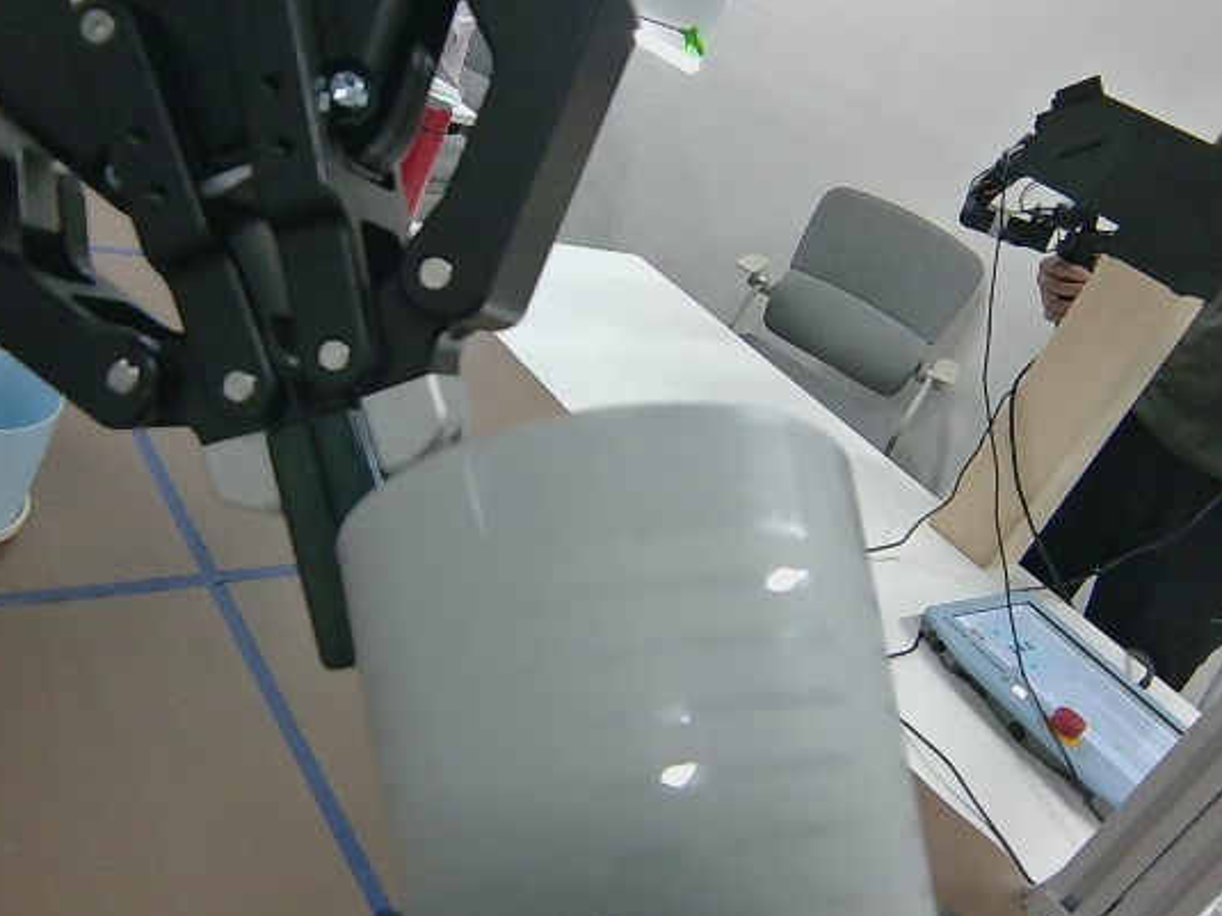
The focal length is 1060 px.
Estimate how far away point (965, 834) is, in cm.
67.8
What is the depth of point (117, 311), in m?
0.195
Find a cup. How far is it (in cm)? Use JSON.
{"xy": [640, 702], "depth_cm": 12.7}
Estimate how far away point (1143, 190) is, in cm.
119.5
